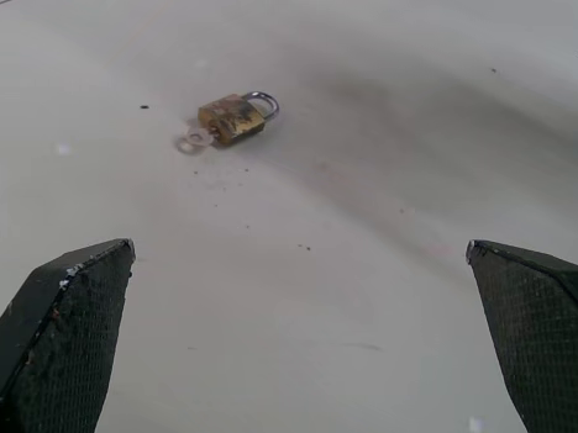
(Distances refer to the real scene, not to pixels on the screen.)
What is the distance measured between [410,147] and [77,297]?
0.213 meters

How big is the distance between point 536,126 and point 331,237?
0.175m

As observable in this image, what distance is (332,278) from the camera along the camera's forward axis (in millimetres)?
192

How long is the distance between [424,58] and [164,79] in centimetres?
17.0

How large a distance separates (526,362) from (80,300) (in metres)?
0.073

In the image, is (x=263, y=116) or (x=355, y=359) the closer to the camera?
(x=355, y=359)

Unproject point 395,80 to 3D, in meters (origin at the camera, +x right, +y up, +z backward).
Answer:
(0.062, 0.080, -0.290)

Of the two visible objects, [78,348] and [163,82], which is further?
[163,82]

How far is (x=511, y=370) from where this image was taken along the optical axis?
0.087 metres

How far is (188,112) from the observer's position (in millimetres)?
227

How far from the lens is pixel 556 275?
3.05 inches

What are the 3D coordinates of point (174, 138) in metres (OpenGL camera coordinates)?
(-0.051, 0.035, -0.216)

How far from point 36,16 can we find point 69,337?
0.231 m

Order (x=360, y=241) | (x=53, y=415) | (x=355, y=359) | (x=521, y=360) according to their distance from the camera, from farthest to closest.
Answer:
(x=360, y=241)
(x=355, y=359)
(x=521, y=360)
(x=53, y=415)

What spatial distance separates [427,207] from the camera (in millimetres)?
233

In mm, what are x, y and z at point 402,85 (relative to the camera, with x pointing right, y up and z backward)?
(65, 76, -288)

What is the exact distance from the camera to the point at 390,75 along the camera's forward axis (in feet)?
0.958

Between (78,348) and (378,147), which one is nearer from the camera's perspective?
(78,348)

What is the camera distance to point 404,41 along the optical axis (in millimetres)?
322

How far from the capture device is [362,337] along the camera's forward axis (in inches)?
6.77

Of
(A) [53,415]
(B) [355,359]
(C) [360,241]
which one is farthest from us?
(C) [360,241]

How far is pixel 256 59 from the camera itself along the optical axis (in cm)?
26.4

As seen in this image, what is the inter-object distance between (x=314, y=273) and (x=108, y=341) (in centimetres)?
11.5
